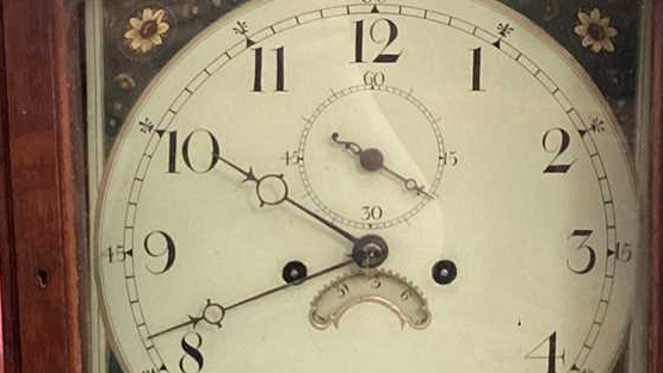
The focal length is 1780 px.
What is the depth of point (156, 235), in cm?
102.8
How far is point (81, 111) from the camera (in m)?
1.01
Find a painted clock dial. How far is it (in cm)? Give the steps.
Position in the image: (367, 244)
Endpoints: (121, 368), (614, 116)
Size in the image = √((614 − 121)² + (368 − 116)²) = 554 px
Actual size ≈ 32.3 cm
Depth = focal length × actual size ÷ size in the image = 1780 × 32.3 ÷ 554 = 103.8 cm
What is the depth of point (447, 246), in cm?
104.1
